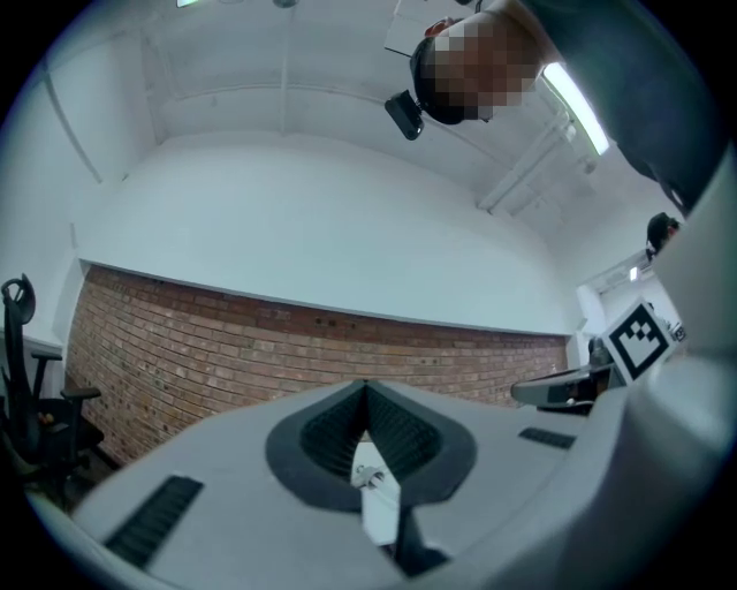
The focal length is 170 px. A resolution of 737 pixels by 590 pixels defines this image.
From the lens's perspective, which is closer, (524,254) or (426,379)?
(426,379)

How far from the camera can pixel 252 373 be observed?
72.3 cm

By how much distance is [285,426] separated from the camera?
0.05 m

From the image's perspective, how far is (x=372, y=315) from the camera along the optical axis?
881mm

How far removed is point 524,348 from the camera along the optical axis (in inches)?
50.02

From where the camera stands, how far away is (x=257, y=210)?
855 mm

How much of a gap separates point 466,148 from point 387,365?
6.742 feet

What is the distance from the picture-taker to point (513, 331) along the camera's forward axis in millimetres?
1124

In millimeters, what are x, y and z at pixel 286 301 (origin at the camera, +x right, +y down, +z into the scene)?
(-391, 27, 785)

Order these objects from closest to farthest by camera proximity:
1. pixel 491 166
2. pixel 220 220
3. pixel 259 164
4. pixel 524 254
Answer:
pixel 220 220 → pixel 259 164 → pixel 491 166 → pixel 524 254

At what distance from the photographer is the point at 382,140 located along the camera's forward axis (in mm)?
1300

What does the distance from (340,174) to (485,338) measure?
164.6 centimetres

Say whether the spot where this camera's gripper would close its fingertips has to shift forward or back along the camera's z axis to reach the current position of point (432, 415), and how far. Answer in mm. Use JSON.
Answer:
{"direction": "back", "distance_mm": 47}

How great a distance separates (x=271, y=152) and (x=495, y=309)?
210.7 centimetres

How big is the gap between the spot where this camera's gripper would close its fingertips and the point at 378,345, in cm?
86.5

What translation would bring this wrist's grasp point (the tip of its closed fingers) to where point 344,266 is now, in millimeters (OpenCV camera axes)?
(-128, -204, 779)

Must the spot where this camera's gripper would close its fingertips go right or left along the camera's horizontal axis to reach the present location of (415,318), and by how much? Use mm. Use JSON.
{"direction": "right", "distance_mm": 243}

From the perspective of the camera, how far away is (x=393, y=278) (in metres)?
0.95

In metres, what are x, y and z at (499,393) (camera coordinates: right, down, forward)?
(1.013, 0.758, 1.048)

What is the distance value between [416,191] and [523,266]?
136.1 cm

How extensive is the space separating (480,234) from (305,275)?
150.4 cm

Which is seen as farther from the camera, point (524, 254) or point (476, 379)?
point (524, 254)

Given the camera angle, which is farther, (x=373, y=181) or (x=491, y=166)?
(x=491, y=166)

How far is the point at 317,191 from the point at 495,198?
183.6 centimetres

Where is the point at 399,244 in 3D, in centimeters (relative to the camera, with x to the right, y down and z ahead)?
(19.0, -31.3, 103.7)

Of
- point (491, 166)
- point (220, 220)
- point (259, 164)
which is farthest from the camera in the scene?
point (491, 166)

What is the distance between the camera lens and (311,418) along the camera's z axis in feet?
0.20
